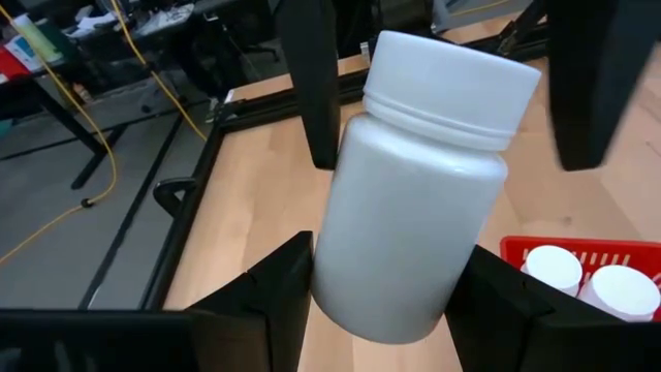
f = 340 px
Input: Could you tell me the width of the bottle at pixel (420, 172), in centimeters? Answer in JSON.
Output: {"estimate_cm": 3.7}
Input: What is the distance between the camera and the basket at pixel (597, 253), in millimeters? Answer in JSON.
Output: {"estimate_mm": 274}
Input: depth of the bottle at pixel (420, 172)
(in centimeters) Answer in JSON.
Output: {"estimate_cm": 7.0}
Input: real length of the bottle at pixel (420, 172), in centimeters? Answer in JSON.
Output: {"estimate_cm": 7.2}
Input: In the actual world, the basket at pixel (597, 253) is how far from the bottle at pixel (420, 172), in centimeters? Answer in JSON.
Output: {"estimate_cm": 29.1}
